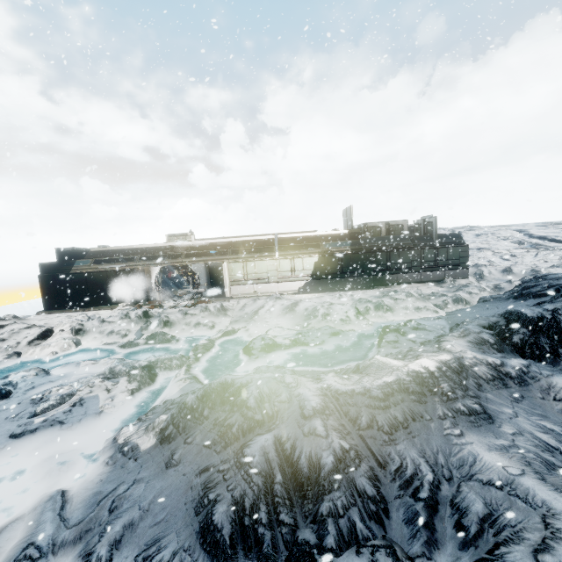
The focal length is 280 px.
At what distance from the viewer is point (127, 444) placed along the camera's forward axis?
22.1ft

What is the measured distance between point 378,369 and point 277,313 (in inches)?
406

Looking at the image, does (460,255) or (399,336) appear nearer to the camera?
(399,336)

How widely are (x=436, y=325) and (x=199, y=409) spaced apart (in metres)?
12.8

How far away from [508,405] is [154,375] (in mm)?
10922

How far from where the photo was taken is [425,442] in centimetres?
525

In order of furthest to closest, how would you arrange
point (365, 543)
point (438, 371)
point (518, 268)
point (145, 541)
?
1. point (518, 268)
2. point (438, 371)
3. point (145, 541)
4. point (365, 543)

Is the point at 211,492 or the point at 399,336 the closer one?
the point at 211,492

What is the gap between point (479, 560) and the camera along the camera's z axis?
11.8 feet

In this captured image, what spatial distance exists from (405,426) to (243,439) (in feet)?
10.5

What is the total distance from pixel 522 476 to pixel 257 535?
4.16 meters

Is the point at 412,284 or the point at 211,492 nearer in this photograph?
the point at 211,492

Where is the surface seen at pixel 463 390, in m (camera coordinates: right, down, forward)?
(4.11, 2.47, 6.34)

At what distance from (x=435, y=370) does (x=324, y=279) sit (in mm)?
14863

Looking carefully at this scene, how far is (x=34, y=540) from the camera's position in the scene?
468 centimetres

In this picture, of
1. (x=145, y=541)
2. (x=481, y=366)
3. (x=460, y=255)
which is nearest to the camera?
(x=145, y=541)

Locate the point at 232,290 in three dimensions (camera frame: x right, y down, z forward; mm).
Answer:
(-3702, 700, 21344)

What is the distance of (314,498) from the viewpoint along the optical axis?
4.44 metres

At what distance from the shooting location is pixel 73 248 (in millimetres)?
24703

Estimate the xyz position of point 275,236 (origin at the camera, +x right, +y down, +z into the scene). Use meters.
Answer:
(-0.48, -3.69, 23.39)

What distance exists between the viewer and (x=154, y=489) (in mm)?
5262

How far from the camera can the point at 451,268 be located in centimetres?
2116

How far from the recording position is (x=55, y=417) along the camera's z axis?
8.27 m
